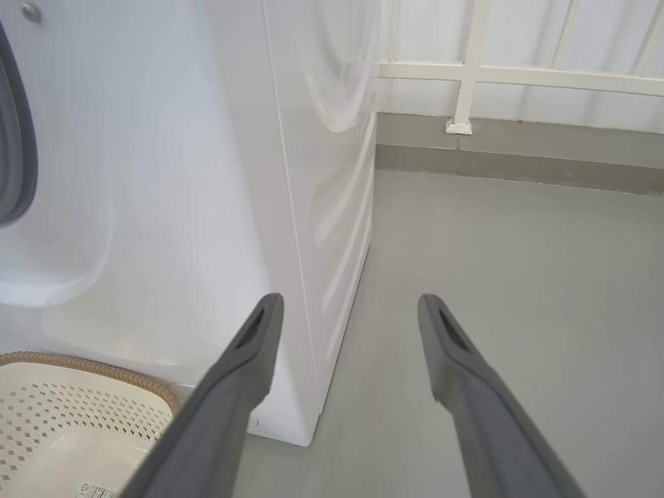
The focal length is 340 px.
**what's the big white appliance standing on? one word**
Floor

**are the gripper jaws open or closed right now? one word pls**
Open

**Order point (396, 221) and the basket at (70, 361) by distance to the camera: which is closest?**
the basket at (70, 361)

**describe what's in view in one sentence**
A gripper's two grey fingers point toward a white front-loading appliance, probably a washing machine, with a cream perforated basket in front of it, on a grey floor with a cream railing at the back.

